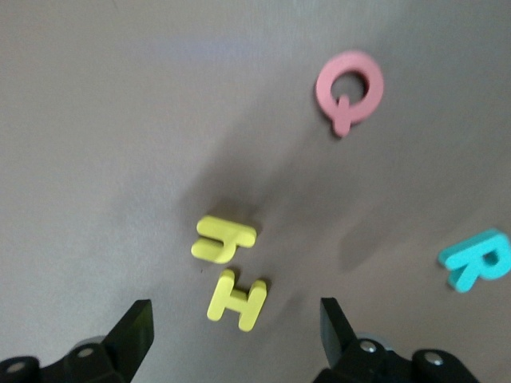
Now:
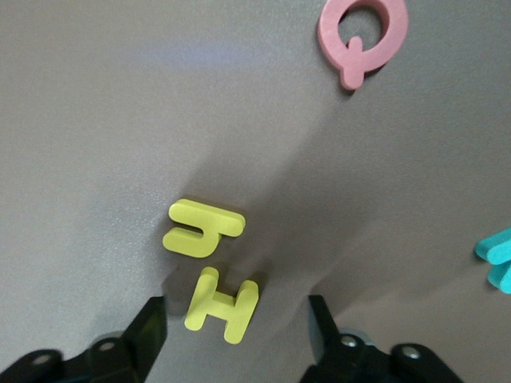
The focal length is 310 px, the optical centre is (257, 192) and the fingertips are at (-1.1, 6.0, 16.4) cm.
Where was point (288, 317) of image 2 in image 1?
[291, 309]
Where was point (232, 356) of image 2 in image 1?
[244, 341]
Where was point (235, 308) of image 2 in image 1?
[248, 303]
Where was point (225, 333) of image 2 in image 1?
[239, 323]
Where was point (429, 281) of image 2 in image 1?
[402, 282]
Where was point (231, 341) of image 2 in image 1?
[244, 328]
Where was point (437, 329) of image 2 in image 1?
[408, 321]
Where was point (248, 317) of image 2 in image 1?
[258, 310]
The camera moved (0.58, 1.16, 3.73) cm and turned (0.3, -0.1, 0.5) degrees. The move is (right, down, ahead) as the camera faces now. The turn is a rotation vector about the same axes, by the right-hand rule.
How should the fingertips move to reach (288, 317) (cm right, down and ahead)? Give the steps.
In image 1: (291, 309)
Lens distortion: small
Corrected for the turn = (291, 309) rotated by (-0.3, 0.1, -0.5) degrees = (293, 311)
Parallax in y = 311 - 317 = -6 px, too small to triangulate
Depth by eye ≈ 15.4 cm
Right of the camera = (x - centre x) × depth / focal length = (288 - 257) × 15.4 / 310 = 1.5 cm
Down from the camera = (y - centre y) × depth / focal length = (317 - 192) × 15.4 / 310 = 6.2 cm
Offset = (right, down, depth) - fingertips = (1.5, 6.2, 15.4) - (-1.1, 6.0, 16.4) = (2.6, 0.2, -1.0) cm
Between the fingers? maybe
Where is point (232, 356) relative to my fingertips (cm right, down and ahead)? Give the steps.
In image 1: (244, 341)
Lens distortion: small
Corrected for the turn = (244, 341) rotated by (-0.3, 0.1, -0.5) degrees = (246, 343)
Parallax in x = 246 - 232 = 14 px
Pixels from centre = 246 - 257 = -11 px
Depth = (focal length × move right - pixels from centre × move ahead) / parallax = (310 × 0.58 - (-11) × 3.73) / 14 = (179.8 - (-41.03)) / 14 = 220.83 / 14 = 15.8 cm
Right of the camera = (x - centre x) × depth / focal length = (232 - 257) × 15.8 / 310 = -1.3 cm
Down from the camera = (y - centre y) × depth / focal length = (356 - 192) × 15.8 / 310 = 8.4 cm
Offset = (right, down, depth) - fingertips = (-1.3, 8.4, 15.8) - (-1.1, 6.0, 16.4) = (-0.2, 2.4, -0.6) cm
Between the fingers? no
